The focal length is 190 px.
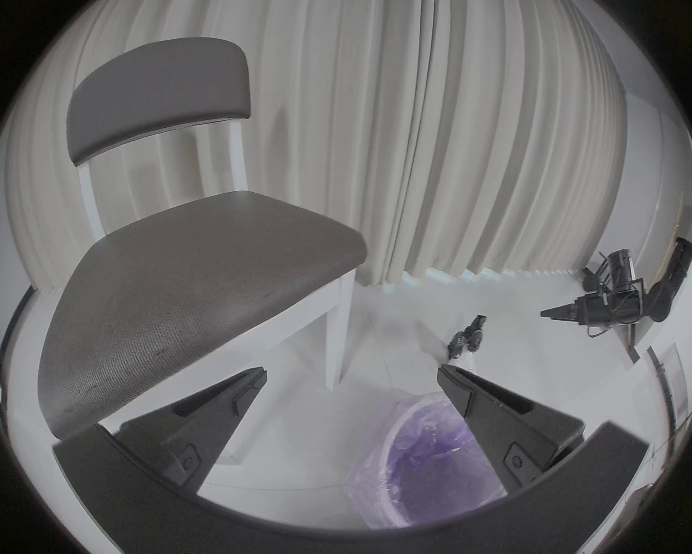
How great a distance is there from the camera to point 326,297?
0.22 metres

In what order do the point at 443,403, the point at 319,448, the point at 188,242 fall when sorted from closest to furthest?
the point at 188,242 → the point at 443,403 → the point at 319,448

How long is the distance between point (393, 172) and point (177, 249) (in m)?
0.57

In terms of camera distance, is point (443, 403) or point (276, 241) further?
point (443, 403)

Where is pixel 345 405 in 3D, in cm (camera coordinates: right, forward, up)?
(-0.4, 43.2, -33.5)

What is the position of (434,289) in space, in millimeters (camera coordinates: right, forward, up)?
(431, 856, -54)

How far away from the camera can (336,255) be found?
0.17 m

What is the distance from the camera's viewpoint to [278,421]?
1.240 feet

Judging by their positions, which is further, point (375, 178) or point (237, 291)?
point (375, 178)

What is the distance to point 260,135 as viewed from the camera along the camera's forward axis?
483 mm

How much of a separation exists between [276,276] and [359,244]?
0.308ft

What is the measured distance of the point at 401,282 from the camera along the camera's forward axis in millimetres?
873

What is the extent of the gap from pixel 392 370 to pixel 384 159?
0.66 meters

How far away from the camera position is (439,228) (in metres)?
0.71

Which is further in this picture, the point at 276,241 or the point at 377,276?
the point at 377,276

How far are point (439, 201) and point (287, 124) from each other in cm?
59.1

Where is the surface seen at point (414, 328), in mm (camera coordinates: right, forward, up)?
(253, 659, -187)

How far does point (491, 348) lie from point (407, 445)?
58.2 centimetres

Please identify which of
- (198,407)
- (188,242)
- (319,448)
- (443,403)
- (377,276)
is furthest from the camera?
(377,276)

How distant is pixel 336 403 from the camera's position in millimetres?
436

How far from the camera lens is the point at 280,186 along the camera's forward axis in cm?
55.2

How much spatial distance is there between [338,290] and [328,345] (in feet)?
0.51

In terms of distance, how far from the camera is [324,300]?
213 mm
